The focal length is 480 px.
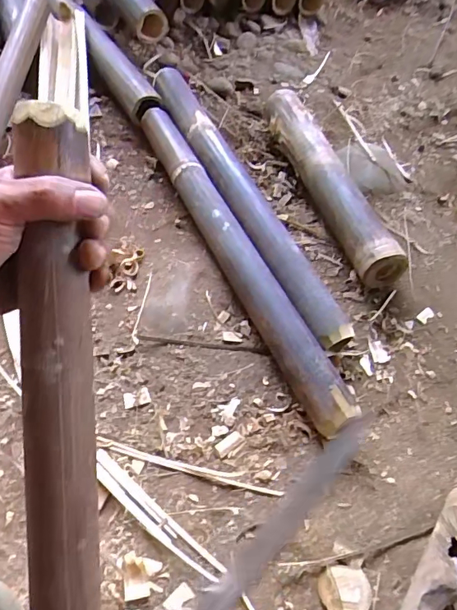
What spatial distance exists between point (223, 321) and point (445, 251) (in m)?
0.356

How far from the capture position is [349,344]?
59.2cm

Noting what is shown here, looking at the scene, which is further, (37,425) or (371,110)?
(371,110)

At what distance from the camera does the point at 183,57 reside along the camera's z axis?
938 millimetres

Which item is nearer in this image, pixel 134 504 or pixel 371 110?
pixel 134 504

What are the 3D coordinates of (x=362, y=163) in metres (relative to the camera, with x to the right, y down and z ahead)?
(0.216, -0.227, 0.764)

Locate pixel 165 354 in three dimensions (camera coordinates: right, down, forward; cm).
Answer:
(-7.2, 5.7, 54.4)

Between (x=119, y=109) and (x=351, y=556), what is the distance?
731mm

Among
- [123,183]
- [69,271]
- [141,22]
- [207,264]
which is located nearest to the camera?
[69,271]

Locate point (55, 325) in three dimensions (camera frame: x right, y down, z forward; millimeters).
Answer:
(-101, 12, 277)

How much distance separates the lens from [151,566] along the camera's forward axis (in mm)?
426

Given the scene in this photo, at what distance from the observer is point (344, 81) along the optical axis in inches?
38.07

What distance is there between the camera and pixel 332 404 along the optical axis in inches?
19.20

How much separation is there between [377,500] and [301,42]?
936 millimetres

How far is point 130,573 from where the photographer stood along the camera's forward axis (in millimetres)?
421

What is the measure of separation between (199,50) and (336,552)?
926mm

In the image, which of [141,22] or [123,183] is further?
[141,22]

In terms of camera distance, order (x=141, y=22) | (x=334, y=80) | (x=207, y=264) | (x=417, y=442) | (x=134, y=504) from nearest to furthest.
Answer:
(x=134, y=504) < (x=417, y=442) < (x=207, y=264) < (x=141, y=22) < (x=334, y=80)

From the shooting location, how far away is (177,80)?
2.736ft

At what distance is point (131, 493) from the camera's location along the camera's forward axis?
1.510 feet

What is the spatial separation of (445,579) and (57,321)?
377mm

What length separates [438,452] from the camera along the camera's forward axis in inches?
20.11

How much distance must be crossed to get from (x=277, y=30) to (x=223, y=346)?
0.788 m
